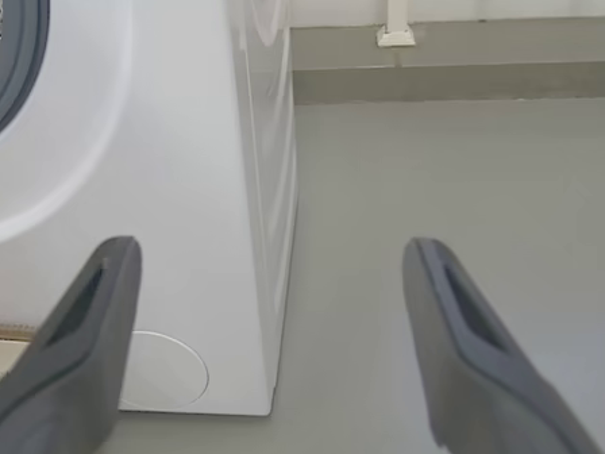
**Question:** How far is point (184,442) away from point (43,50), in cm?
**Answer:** 37.4 cm

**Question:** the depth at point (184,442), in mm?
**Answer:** 631 mm.

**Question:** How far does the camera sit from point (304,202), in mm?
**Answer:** 939 mm.

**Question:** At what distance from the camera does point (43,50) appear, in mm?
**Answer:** 445 mm or so.

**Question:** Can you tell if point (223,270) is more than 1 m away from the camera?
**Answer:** no

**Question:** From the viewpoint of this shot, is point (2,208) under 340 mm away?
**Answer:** no

